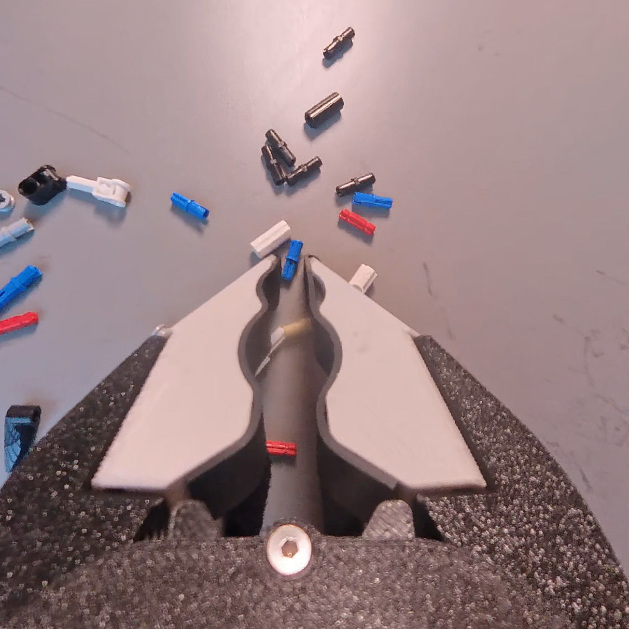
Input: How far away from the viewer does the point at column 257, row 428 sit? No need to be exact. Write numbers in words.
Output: Seven centimetres.
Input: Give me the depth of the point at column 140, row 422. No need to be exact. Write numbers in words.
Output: Seven centimetres.
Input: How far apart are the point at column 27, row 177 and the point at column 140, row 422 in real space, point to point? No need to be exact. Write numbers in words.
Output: Twelve centimetres.
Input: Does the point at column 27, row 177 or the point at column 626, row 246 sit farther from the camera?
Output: The point at column 626, row 246.
